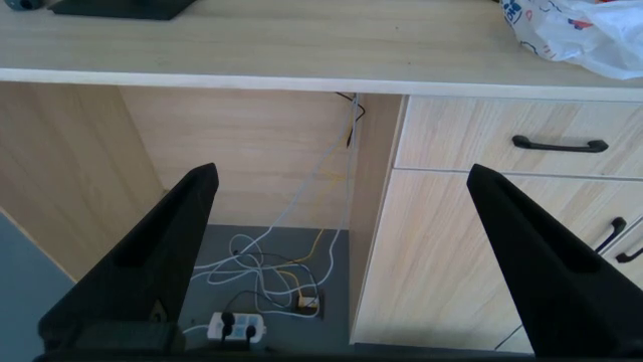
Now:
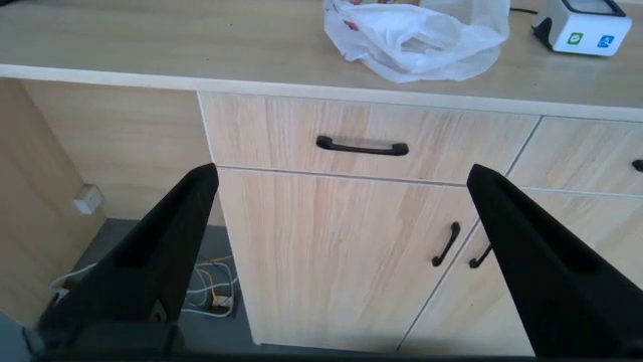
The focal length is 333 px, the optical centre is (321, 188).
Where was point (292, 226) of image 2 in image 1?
[447, 226]
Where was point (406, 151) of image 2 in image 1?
[605, 147]
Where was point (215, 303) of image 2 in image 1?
[301, 304]
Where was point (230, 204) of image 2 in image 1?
[393, 205]
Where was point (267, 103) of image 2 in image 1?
[478, 104]
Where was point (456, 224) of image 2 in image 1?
[620, 220]
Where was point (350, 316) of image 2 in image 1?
[464, 314]
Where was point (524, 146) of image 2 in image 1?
out of view
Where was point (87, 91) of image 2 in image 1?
[183, 98]
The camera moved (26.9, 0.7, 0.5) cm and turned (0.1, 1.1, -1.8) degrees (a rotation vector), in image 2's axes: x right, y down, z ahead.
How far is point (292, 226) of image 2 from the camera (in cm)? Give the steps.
In image 1: (447, 226)
Lens distortion: small
Without the rotation = (447, 226) rotated by (-0.1, -1.1, 1.8) degrees = (439, 230)
Parallax in x = 439 - 292 = 147 px
Pixels from centre = 439 - 321 = 118 px
Depth = (focal length * move right - pixels from centre * move ahead) / parallax = (333 * 26.9 - 118 * 0.5) / 147 = (8957.7 - 59) / 147 = 8898.7 / 147 = 60.5 cm
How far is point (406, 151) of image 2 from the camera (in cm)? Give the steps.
In image 1: (605, 147)
Lens distortion: small
Without the rotation = (605, 147) rotated by (-0.1, -1.1, 1.8) degrees = (595, 157)
Parallax in x = 595 - 406 = 189 px
Pixels from centre = 595 - 321 = 274 px
Depth = (focal length * move right - pixels from centre * move ahead) / parallax = (333 * 26.9 - 274 * 0.5) / 189 = (8957.7 - 137) / 189 = 8820.7 / 189 = 46.7 cm
